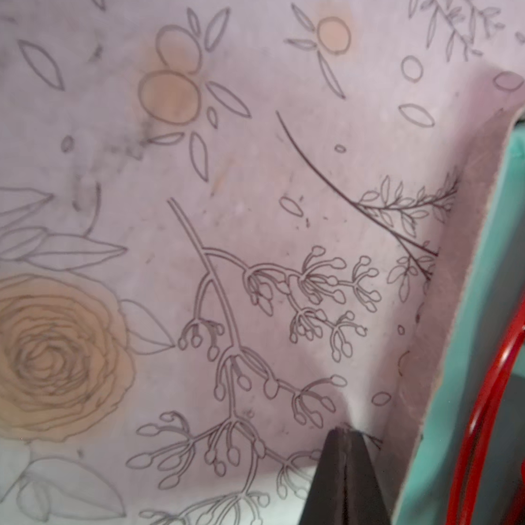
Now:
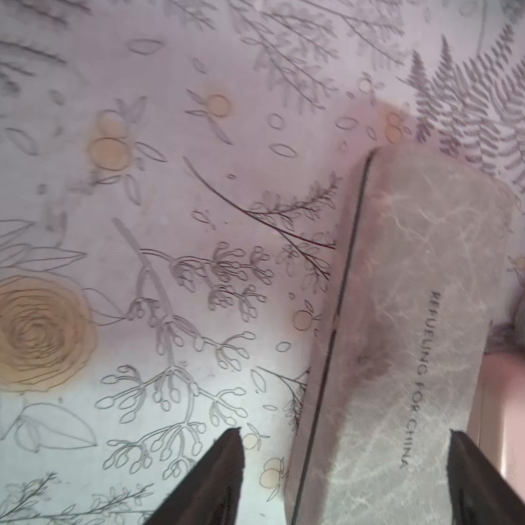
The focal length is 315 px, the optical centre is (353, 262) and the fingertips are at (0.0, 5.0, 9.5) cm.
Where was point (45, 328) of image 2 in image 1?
[64, 354]
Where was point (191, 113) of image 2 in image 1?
[294, 43]
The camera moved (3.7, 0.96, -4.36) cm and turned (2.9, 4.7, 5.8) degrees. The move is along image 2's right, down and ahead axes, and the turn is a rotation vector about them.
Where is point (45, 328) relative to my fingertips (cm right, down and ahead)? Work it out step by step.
Match in image 1: (64, 354)
Lens distortion: small
Without the rotation = (64, 354) rotated by (-2.9, -4.7, -5.8) degrees = (19, 414)
Parallax in y = 414 − 328 = 86 px
Pixels from centre = 414 − 262 = 152 px
Depth = (focal length × move down − pixels from centre × move ahead) ÷ parallax = (315 × 0.96 − 152 × (-4.36)) ÷ 86 = (302.4 − (-662.72)) ÷ 86 = 965.12 ÷ 86 = 11.2 cm
Right of the camera ≈ -11.0 cm
Down from the camera ≈ 2.2 cm
Offset = (right, down, depth) − fingertips = (-11.0, 2.2, 11.2) − (0.0, 5.0, 9.5) = (-11.0, -2.8, 1.7) cm
Between the fingers? no
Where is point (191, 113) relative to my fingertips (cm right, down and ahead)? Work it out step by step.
Match in image 1: (294, 43)
Lens distortion: small
Without the rotation = (294, 43) rotated by (-2.9, -4.7, -5.8) degrees = (248, 70)
Parallax in x = 248 − 191 = 57 px
Pixels from centre = 248 − 353 = -105 px
Depth = (focal length × move right − pixels from centre × move ahead) ÷ parallax = (315 × 3.7 − (-105) × (-4.36)) ÷ 57 = (1165.5 − 457.8) ÷ 57 = 707.7 ÷ 57 = 12.4 cm
Right of the camera ≈ -6.3 cm
Down from the camera ≈ -5.6 cm
Offset = (right, down, depth) − fingertips = (-6.3, -5.6, 12.4) − (0.0, 5.0, 9.5) = (-6.3, -10.6, 2.9) cm
Between the fingers? no
